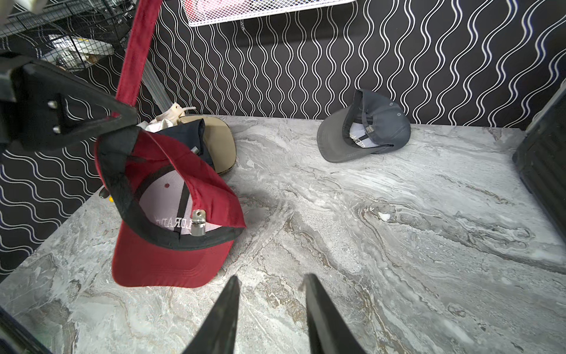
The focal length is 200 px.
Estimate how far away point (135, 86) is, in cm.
20.7
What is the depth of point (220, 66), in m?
0.691
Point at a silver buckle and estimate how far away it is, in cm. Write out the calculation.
Position in the image: (198, 222)
Opposite edges: (197, 236), (199, 209)
Span in pixels = sqrt((199 - 197)^2 + (236 - 209)^2) = 27 px
Real span ≈ 3.9 cm
Distance = focal length * real span / span in pixels = 200 * 3.9 / 27 = 28.9 cm
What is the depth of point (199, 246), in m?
0.307
